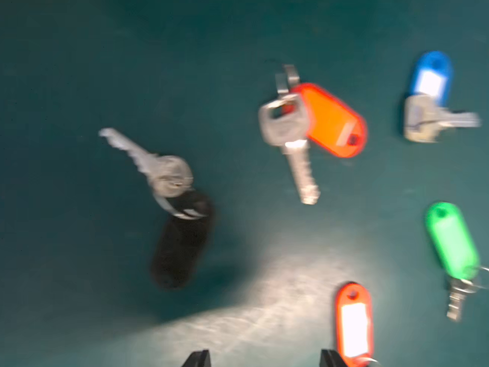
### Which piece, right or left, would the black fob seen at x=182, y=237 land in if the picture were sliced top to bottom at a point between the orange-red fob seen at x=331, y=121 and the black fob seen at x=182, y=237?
left

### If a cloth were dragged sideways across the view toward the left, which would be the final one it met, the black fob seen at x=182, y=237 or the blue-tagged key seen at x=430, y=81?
the black fob

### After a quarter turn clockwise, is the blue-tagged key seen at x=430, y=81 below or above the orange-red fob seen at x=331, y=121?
below

